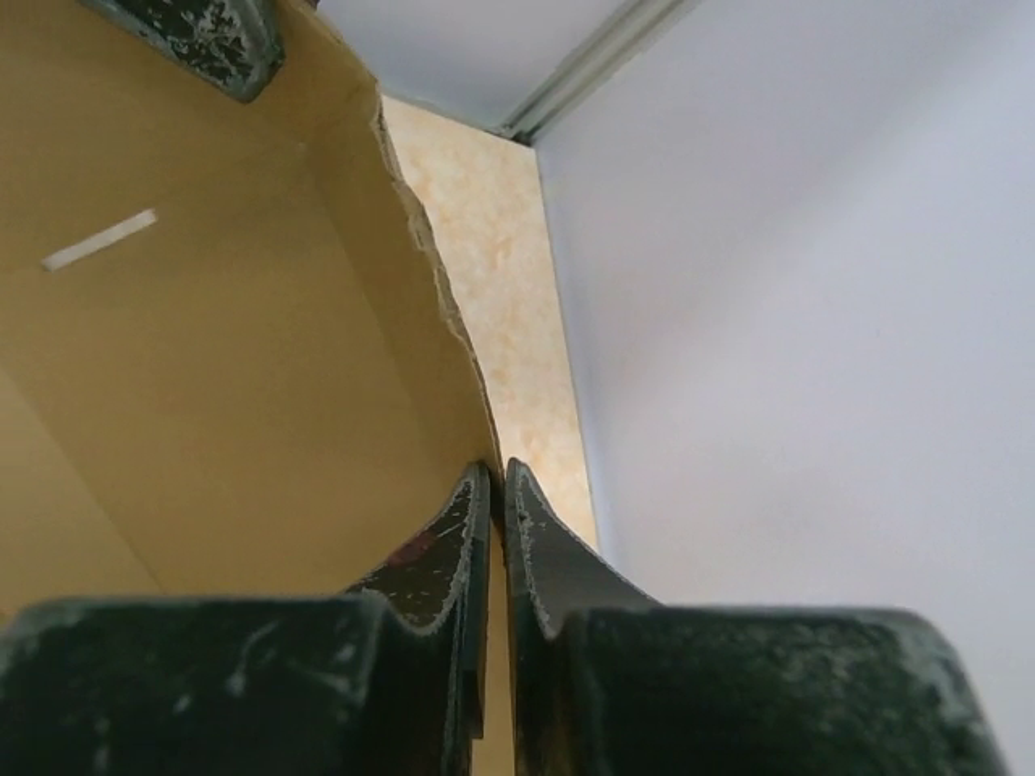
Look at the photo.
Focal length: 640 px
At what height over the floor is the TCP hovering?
31.2 cm
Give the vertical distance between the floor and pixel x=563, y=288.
0.0 cm
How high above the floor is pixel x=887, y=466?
25.4 cm
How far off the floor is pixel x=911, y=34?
33.9 cm
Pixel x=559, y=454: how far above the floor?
0.0 cm
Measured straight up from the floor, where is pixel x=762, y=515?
15.7 cm
